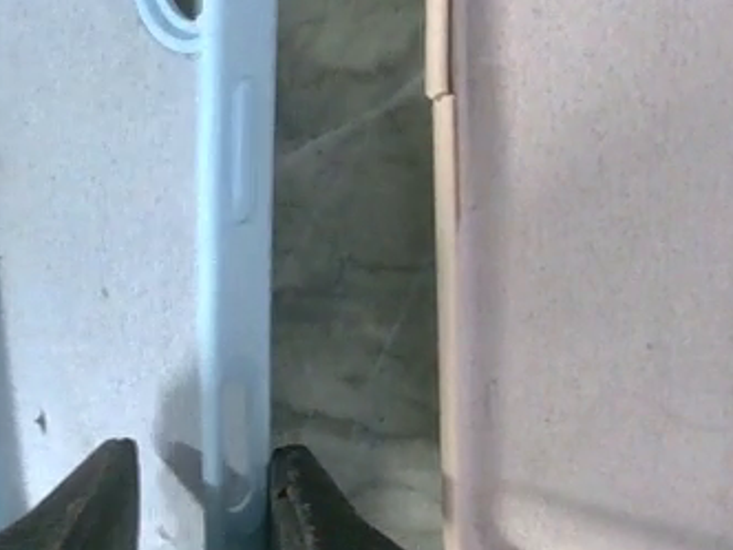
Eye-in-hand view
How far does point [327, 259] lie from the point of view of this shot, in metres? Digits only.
0.158
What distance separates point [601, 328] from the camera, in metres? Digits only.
0.145
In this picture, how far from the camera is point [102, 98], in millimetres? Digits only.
152
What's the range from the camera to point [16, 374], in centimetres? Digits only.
17.3
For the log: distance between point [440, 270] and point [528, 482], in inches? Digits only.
1.4
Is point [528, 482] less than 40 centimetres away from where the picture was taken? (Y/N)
Y
